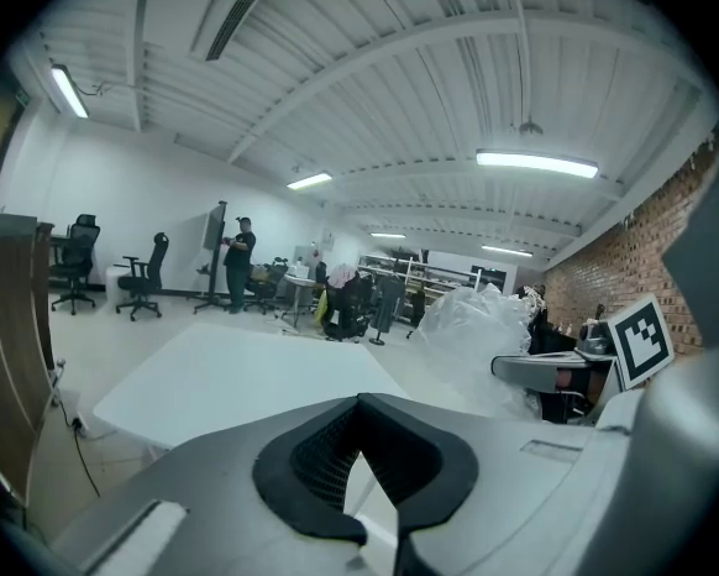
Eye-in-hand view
<question>Find the depth of the spot at [377, 188].
a. 11.0 feet
b. 16.0 feet</question>
<answer>a</answer>
<question>hey which is further back, the spot at [499, 205] or the spot at [487, 263]
a. the spot at [499, 205]
b. the spot at [487, 263]</question>
<answer>b</answer>
<question>Now find how far the spot at [377, 188] is from the spot at [263, 204].
a. 10.6 feet
b. 14.9 feet
c. 7.6 feet</question>
<answer>c</answer>
